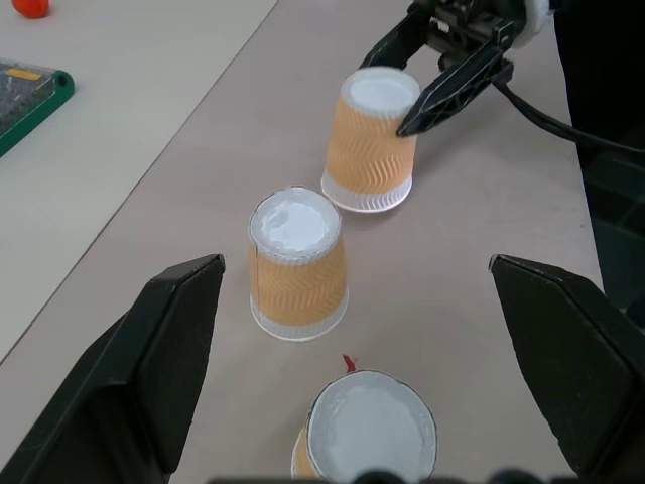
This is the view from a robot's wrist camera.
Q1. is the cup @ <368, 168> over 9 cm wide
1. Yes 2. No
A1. 2.

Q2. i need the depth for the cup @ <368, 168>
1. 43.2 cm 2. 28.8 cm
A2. 2.

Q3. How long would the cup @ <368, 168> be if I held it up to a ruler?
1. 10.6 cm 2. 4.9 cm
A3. 1.

